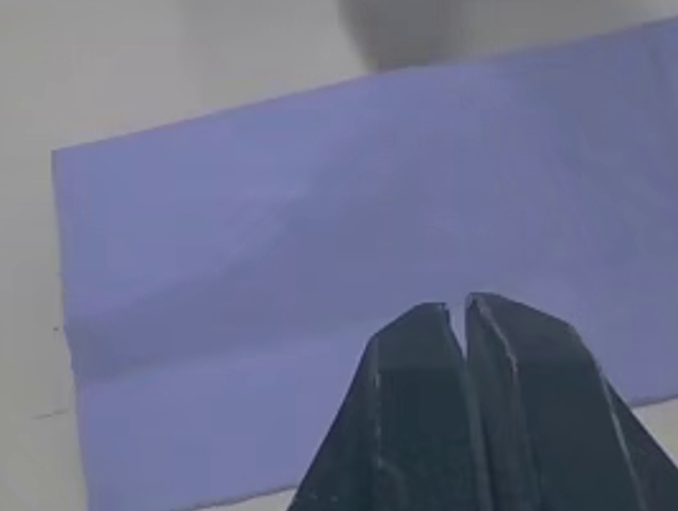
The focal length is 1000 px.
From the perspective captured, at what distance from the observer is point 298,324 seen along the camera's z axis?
16.5 centimetres

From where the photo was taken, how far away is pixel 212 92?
19.7cm

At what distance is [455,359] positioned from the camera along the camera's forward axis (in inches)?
3.11

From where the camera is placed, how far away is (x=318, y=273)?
169 millimetres

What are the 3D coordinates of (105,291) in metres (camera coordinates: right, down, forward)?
(-0.040, 0.006, 0.171)

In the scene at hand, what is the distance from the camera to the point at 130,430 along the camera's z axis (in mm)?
161

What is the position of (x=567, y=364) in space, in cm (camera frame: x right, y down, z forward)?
(1.8, 0.8, 7.6)

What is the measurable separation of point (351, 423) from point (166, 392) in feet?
0.298

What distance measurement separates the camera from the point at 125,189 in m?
0.180

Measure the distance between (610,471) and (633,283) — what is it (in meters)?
0.105

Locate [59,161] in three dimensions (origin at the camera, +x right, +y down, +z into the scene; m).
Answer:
(-0.051, -0.017, 0.185)

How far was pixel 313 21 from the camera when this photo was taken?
0.208 metres

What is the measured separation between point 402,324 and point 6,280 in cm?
11.1

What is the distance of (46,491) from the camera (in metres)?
0.161

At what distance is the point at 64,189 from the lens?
18.1cm
